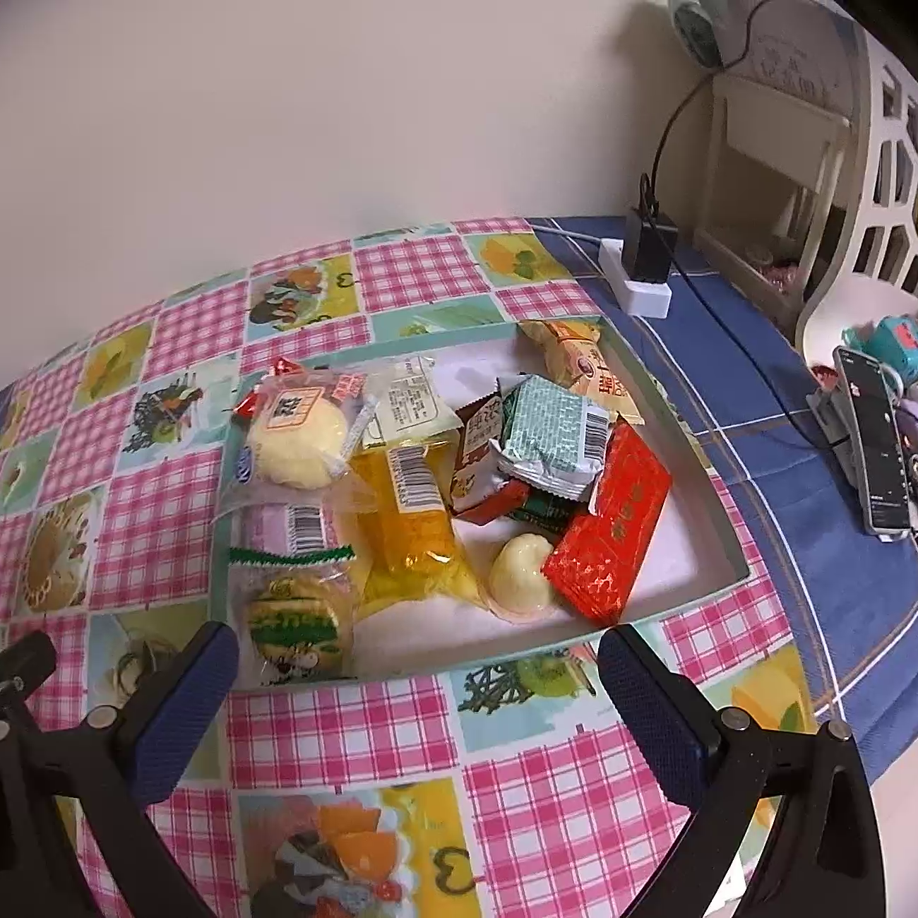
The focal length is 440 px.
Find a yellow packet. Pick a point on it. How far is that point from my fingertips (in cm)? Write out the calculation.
Where the fingertips would meet: pixel (418, 617), depth ≈ 12.9 cm
Yellow packet: pixel (416, 549), depth ≈ 20.2 cm
Ahead = object depth - fingertip depth = 20.2 - 12.9 = 7.3 cm
Right of the fingertips ≈ 0.0 cm
Down from the fingertips ≈ -1.2 cm
Distance = sqrt(ahead^2 + right^2 + down^2) = sqrt(7.3^2 + 0.0^2 + (-1.2)^2) = 7.4 cm
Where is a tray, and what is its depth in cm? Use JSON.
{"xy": [695, 559], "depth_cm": 21.6}
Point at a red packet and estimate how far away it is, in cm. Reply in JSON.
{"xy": [592, 565], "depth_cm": 19.9}
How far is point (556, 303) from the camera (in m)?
0.360
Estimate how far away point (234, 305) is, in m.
0.414
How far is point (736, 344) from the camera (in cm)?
31.6
